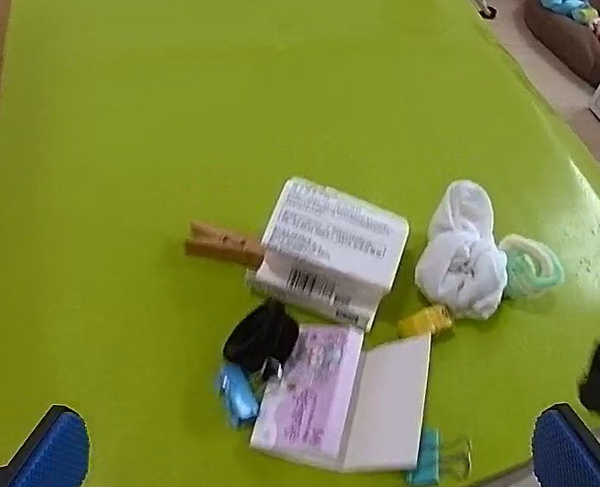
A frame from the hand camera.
Prompt: How far apart are the spot at pixel (465, 306) and the spot at pixel (23, 407) in real space, point to point? No need to be exact.
Response: roughly 229 mm

Prompt: Seen from the camera, which is farther off, the spot at pixel (23, 407) or the spot at pixel (281, 52)?
Response: The spot at pixel (281, 52) is farther.

Prompt: distance camera the spot at pixel (104, 12)
No need to be exact.
Response: The spot at pixel (104, 12) sits about 432 mm away.

Prompt: Hey, which is nearer the camera, the spot at pixel (465, 306) or the spot at pixel (278, 408)?
Response: The spot at pixel (278, 408).

